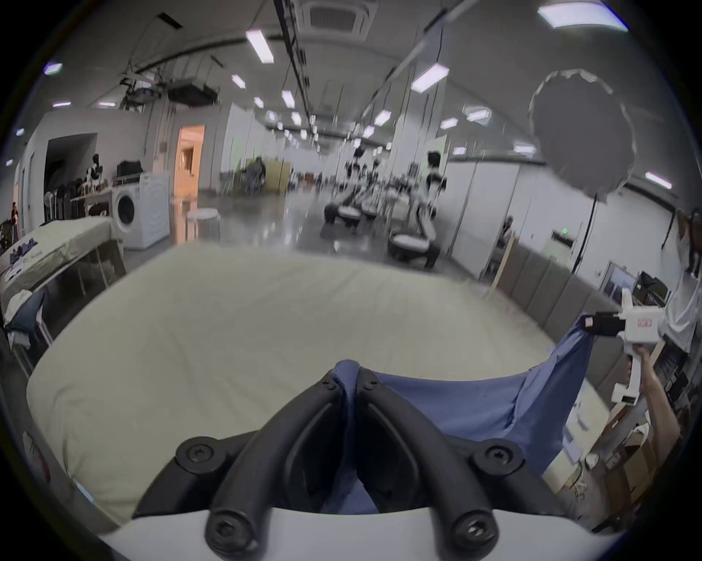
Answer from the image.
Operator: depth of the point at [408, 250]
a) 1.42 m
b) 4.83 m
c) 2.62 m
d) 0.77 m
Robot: c
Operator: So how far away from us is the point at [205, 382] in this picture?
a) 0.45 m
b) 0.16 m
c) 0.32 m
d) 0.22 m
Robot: c
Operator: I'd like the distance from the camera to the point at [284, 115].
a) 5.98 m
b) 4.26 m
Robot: a
